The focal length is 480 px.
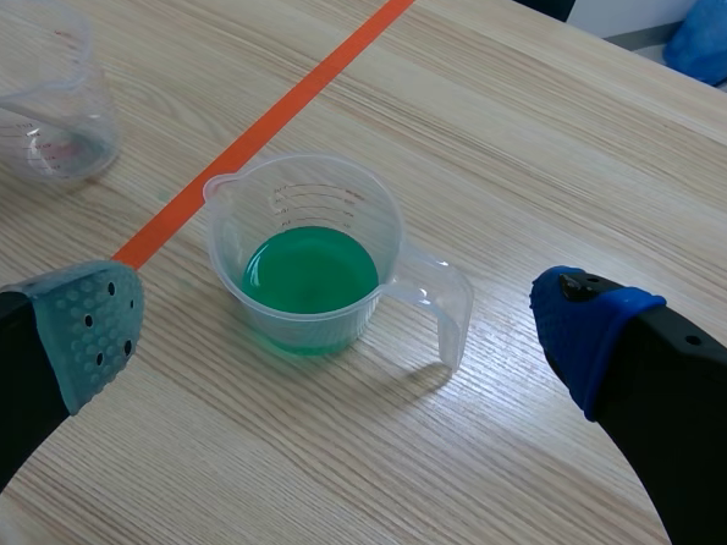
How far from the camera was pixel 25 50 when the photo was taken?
31.5cm

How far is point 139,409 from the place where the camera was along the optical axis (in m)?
0.265

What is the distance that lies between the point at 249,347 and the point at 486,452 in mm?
149

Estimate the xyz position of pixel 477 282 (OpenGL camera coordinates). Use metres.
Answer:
(0.076, -0.007, -0.319)

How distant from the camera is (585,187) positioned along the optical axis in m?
0.365

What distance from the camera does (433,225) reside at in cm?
33.6

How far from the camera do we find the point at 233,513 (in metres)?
0.244

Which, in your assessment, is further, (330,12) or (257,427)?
(330,12)

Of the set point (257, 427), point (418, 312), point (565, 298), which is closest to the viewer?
point (565, 298)

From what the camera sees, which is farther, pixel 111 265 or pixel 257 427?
pixel 257 427

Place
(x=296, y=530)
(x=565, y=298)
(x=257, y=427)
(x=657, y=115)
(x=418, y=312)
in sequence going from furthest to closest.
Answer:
(x=657, y=115)
(x=418, y=312)
(x=257, y=427)
(x=296, y=530)
(x=565, y=298)

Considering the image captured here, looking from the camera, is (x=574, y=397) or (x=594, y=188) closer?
(x=574, y=397)

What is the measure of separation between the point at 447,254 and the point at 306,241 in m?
0.098

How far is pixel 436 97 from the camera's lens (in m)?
0.400

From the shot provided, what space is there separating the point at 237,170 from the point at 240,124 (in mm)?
46

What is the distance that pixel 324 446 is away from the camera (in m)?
0.263

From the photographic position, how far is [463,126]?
0.385 metres

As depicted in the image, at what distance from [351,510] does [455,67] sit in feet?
1.183

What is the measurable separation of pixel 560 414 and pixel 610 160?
0.220 meters

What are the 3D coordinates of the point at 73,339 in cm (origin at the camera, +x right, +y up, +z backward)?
(-5.5, -1.3, -9.1)

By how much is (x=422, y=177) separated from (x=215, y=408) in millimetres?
213

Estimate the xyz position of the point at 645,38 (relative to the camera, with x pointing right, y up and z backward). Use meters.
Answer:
(0.949, 0.788, -1.549)

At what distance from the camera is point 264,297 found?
0.289 metres
